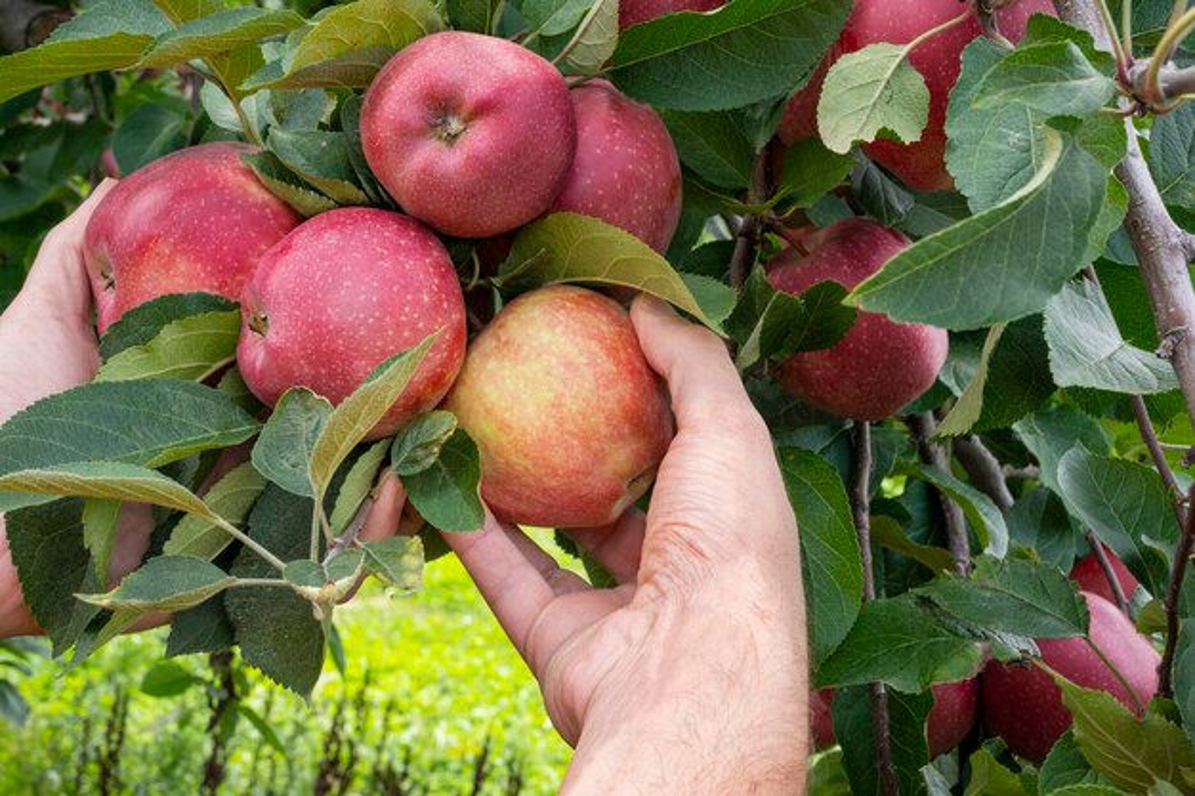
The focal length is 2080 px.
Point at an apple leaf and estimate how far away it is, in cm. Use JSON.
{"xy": [999, 251], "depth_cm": 64.0}
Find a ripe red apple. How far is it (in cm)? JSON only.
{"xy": [562, 409], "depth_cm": 76.1}
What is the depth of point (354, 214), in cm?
75.8
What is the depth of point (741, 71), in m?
0.777
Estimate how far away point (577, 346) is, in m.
0.765
